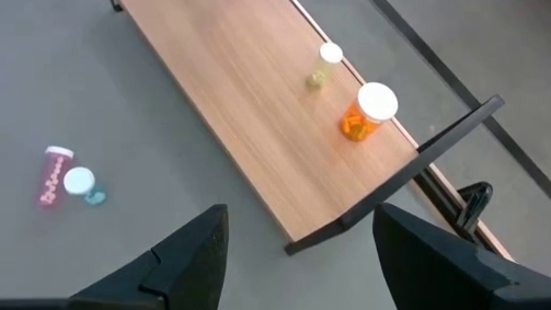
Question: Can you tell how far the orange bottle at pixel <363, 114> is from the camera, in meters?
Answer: 0.376 m

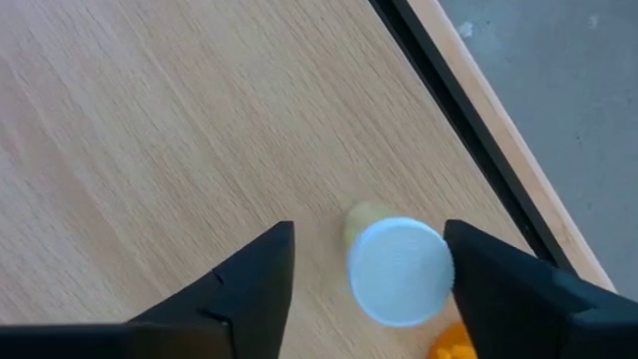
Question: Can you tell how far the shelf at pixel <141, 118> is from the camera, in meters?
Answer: 0.148 m

